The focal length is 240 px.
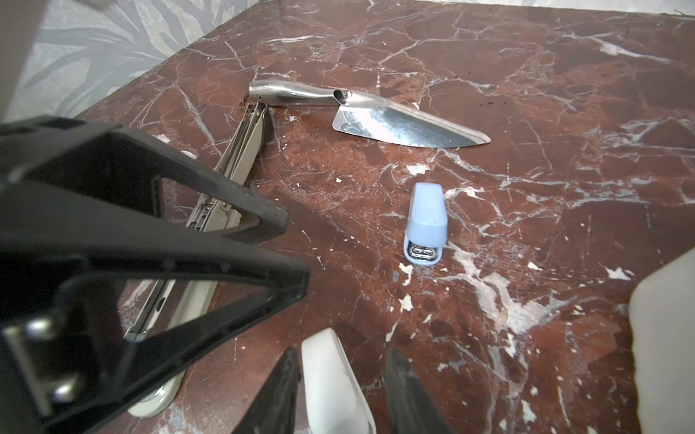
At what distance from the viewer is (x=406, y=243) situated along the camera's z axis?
0.195m

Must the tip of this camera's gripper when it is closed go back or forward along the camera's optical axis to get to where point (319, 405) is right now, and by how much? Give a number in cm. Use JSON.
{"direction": "forward", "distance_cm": 1.9}

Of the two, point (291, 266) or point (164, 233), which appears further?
point (291, 266)

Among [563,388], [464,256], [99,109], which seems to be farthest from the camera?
[99,109]

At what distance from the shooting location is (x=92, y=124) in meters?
0.099

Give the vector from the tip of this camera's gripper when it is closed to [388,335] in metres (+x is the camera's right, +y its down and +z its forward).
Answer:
(0.035, 0.024, 0.073)

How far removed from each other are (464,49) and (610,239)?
11.34 inches

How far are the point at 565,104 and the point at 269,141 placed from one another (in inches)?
12.85

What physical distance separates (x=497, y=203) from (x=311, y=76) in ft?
0.986

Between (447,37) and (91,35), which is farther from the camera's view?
(91,35)

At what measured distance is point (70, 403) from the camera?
0.064 m

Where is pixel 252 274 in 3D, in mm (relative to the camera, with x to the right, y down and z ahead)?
(-29, 18, 83)

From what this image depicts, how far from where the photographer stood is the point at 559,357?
147 millimetres

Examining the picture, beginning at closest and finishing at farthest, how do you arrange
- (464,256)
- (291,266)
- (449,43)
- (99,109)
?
(291,266), (464,256), (449,43), (99,109)

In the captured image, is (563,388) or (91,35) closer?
(563,388)

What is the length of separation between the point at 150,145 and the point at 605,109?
1.253 feet

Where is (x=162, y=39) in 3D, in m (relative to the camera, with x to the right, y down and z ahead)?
(-0.374, -0.357, 0.520)

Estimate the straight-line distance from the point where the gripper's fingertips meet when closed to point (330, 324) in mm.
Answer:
85

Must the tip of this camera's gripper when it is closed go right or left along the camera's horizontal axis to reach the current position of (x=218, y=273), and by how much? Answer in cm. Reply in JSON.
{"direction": "left", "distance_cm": 3.6}

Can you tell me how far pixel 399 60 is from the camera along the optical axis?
35.2cm

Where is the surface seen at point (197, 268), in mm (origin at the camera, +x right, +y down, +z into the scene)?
(-41, 13, 71)

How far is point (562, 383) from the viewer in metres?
0.141

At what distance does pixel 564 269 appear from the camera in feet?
0.566

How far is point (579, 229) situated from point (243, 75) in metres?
0.462

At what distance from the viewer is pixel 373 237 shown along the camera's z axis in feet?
0.686

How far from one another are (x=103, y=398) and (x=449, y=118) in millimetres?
317

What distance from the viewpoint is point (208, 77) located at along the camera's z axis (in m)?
0.416
